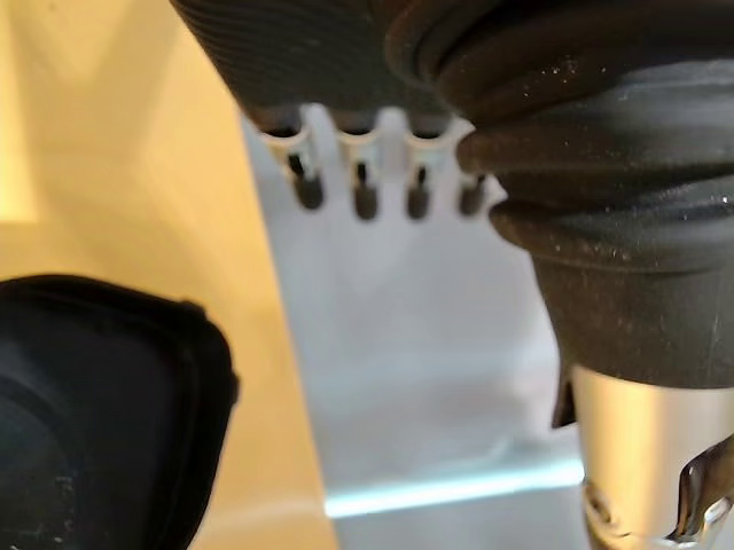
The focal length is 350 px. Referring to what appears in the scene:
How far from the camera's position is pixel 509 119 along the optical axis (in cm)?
5.7

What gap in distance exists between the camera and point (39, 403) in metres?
0.122

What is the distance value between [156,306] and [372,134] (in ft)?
0.457

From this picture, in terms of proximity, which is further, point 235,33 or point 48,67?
point 48,67

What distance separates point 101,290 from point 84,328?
0.73 inches

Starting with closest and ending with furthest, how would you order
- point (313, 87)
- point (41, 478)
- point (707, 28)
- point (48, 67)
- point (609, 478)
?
point (707, 28) → point (609, 478) → point (313, 87) → point (41, 478) → point (48, 67)

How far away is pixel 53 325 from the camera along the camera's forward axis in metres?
0.133

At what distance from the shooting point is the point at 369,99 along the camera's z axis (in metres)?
0.093

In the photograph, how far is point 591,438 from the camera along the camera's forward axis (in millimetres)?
67

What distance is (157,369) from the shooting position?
0.169 metres

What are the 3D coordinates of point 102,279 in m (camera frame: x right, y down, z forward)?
(-0.124, -0.003, 0.157)

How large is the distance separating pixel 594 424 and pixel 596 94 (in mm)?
56

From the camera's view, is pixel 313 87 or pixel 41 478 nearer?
pixel 313 87

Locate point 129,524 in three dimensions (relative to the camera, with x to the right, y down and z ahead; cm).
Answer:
(-10.4, 9.9, 14.4)

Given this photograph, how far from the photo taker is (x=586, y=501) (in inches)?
2.81

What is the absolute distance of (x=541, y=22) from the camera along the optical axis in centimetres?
4.5

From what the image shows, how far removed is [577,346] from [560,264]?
16 mm

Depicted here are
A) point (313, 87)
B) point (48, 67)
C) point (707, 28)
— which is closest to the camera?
point (707, 28)

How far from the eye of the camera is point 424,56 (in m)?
0.063

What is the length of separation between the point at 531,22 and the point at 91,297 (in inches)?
7.14

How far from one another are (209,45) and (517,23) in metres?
0.067

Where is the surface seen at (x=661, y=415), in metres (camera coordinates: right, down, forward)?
(0.046, 0.021, 0.056)
